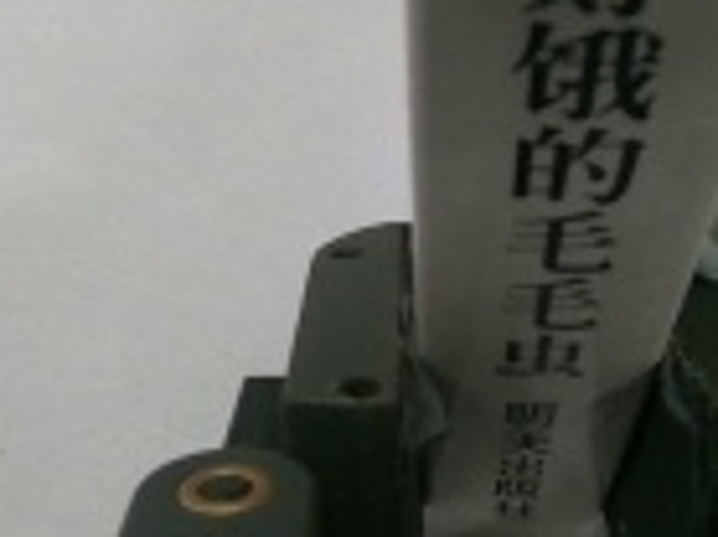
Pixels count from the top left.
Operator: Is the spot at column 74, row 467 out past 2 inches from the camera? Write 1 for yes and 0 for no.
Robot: 1
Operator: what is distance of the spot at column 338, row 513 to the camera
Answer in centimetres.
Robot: About 7.3 centimetres from the camera.
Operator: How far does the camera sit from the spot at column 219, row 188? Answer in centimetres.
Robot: It's about 12.7 centimetres away.
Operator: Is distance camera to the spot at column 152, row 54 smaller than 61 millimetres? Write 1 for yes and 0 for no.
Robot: 0
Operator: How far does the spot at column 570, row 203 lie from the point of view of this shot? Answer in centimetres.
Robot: Roughly 6.4 centimetres.
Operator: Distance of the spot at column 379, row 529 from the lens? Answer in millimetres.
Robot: The camera is 73 millimetres from the spot at column 379, row 529.
